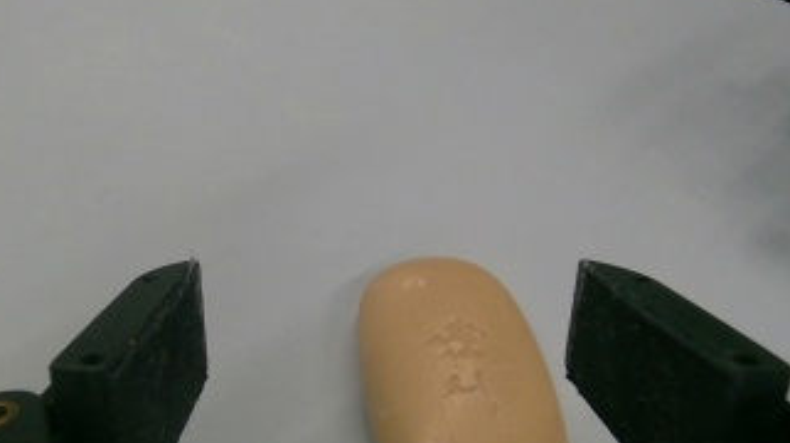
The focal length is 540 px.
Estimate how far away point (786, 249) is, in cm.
22.3
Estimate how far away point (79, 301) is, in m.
0.191
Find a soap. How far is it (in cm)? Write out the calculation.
Position in the image: (461, 399)
Opposite edges: (370, 434), (550, 374)
Size in the image = √((550 − 370)² + (434 − 374)²) = 190 px
Physical size ≈ 5.7 cm
Distance from the camera = focal length × physical size ÷ size in the image = 540 × 5.7 ÷ 190 = 16.2 cm
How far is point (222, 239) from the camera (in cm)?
21.0
